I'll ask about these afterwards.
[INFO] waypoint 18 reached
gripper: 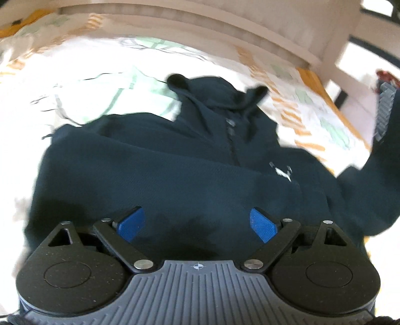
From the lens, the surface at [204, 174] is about 219 millimeters away.
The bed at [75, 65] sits 348 millimeters from the camera.
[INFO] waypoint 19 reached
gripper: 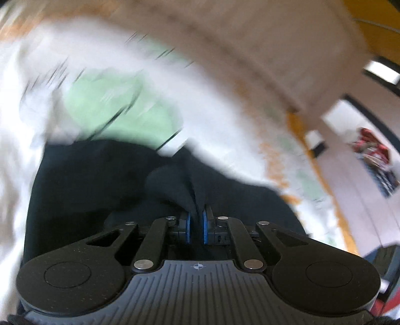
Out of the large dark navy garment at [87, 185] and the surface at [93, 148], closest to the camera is the large dark navy garment at [87, 185].
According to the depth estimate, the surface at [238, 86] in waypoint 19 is 871 millimeters from the camera.
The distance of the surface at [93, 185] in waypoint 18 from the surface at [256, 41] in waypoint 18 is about 1174 millimeters.
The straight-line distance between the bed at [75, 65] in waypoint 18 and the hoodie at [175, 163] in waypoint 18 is 408 millimeters.
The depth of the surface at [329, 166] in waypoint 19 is 885 millimeters.
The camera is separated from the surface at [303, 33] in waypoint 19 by 808 millimeters.
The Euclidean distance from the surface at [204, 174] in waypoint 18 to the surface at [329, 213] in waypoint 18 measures 206 millimeters.
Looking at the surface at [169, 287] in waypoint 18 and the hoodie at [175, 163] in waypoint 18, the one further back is the hoodie at [175, 163] in waypoint 18.
